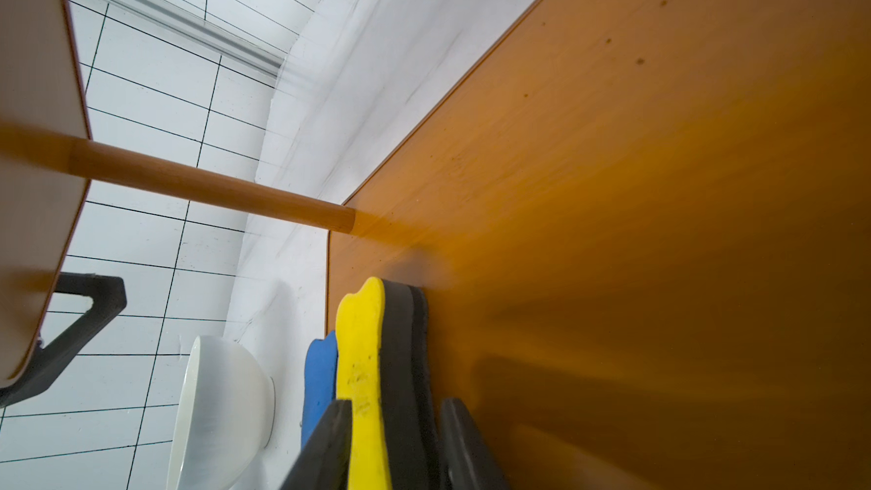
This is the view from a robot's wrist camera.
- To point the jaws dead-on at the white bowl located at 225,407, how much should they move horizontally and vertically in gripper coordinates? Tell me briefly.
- It's 125 mm to the left and 129 mm down.
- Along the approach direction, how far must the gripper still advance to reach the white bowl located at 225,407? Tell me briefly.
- 98 mm more.
